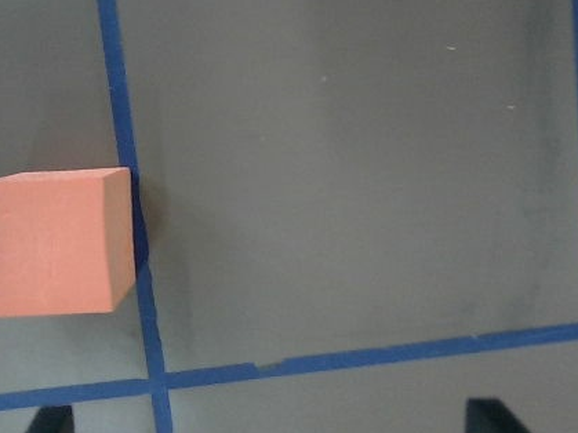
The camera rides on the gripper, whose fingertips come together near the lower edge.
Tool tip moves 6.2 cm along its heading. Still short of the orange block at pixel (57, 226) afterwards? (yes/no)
yes
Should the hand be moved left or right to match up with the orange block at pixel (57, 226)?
left
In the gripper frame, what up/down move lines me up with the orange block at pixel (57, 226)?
up by 2.7 cm
